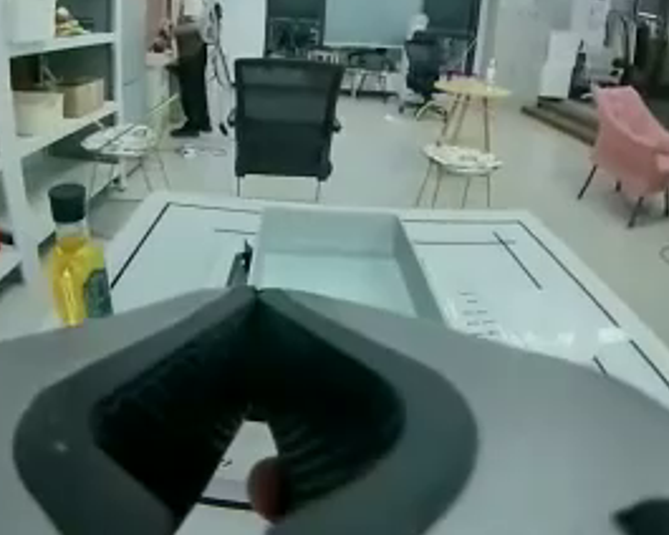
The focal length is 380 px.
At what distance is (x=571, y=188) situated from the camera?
3.065 metres

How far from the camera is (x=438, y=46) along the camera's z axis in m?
4.260

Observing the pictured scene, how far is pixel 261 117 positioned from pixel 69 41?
1005mm

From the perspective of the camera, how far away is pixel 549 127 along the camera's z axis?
4741 millimetres

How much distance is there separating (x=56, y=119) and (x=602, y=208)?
3616 mm

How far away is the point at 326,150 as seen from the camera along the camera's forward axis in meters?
1.786

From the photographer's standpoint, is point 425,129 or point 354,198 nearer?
point 354,198

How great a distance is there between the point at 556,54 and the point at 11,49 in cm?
642.2

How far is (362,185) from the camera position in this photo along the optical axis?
2.788 metres

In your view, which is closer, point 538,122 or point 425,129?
point 425,129

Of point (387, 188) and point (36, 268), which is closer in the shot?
point (36, 268)

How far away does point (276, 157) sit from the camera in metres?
1.770

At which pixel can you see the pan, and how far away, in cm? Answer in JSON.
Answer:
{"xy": [331, 258], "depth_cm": 46.5}

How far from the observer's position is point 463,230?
746mm

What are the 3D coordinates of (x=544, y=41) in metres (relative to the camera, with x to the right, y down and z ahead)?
(3.232, -2.941, 4.731)

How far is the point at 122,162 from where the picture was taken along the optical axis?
7.484 ft

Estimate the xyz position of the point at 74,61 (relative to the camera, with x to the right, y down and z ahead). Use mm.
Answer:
(-1638, -1182, 1796)

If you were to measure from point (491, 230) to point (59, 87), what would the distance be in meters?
1.962
